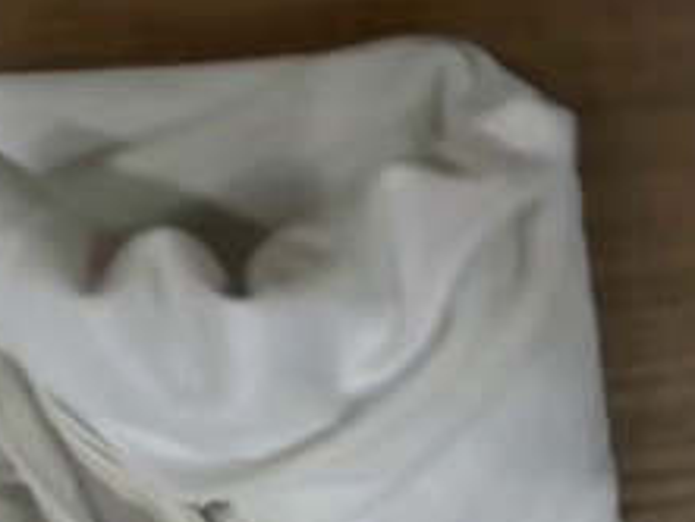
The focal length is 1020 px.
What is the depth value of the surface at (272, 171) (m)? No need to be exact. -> 0.22 m
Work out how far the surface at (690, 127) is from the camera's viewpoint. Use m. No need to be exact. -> 0.23 m
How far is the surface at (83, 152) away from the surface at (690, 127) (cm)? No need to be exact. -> 13 cm
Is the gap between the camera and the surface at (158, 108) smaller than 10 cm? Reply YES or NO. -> NO
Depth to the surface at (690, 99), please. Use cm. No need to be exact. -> 23 cm
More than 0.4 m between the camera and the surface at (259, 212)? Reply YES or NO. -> NO
